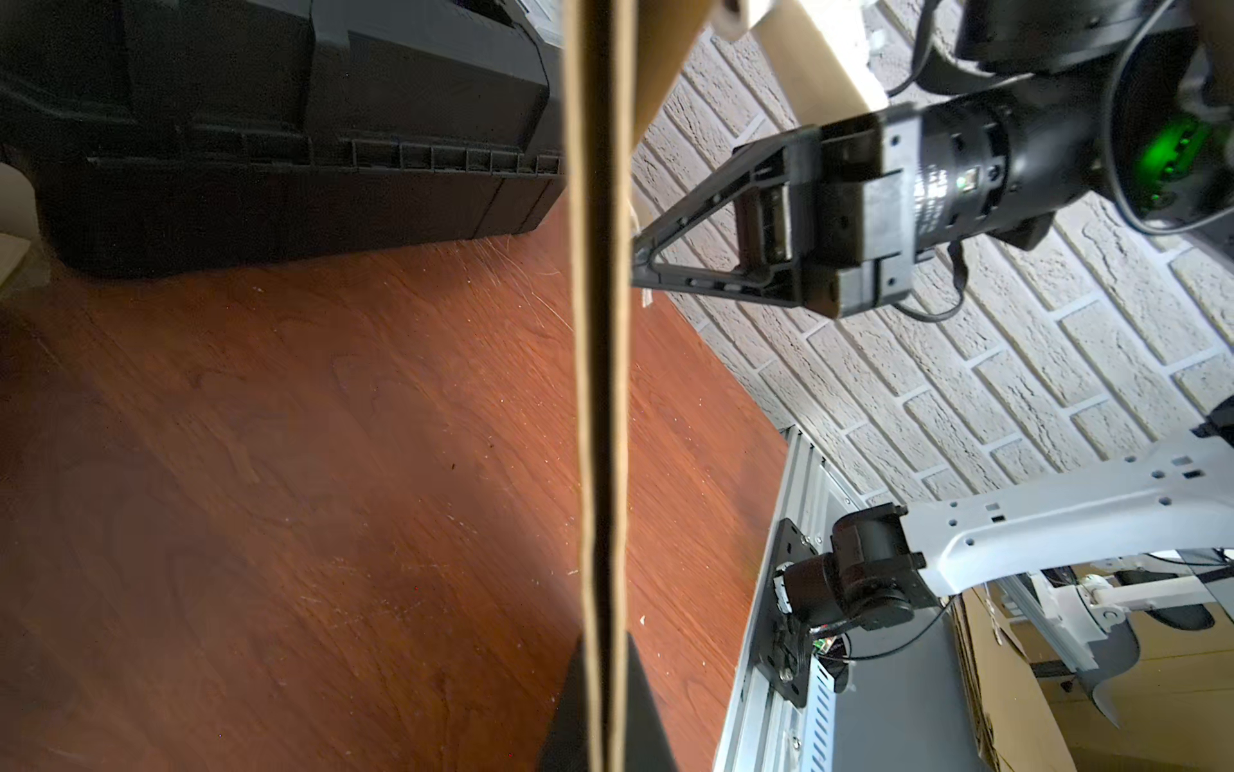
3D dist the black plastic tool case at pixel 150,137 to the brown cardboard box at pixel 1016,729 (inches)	41.2
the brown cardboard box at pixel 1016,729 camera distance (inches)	24.1
